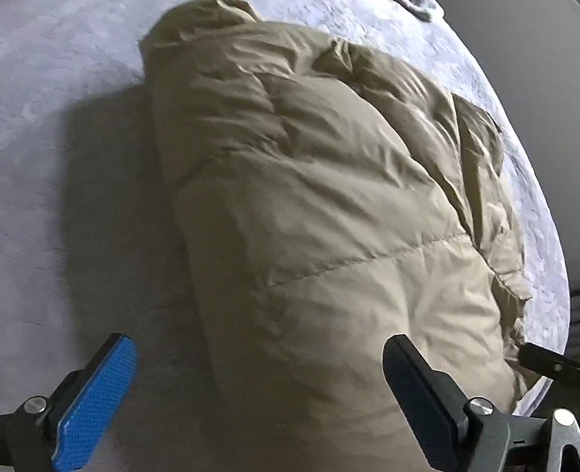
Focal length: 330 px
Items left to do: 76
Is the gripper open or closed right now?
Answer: The gripper is open.
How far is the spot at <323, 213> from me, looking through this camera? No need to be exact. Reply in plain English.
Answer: The camera is 16 cm from the spot at <323, 213>.
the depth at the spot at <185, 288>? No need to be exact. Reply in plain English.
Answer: Estimated at 24 cm.
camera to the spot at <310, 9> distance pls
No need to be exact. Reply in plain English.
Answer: The spot at <310, 9> sits about 44 cm away.
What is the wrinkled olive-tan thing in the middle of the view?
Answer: A piece of crumpled fabric
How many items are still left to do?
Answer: 76 items
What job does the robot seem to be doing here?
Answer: Handling or folding cloth
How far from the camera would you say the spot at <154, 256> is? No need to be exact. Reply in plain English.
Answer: Its depth is about 24 cm.
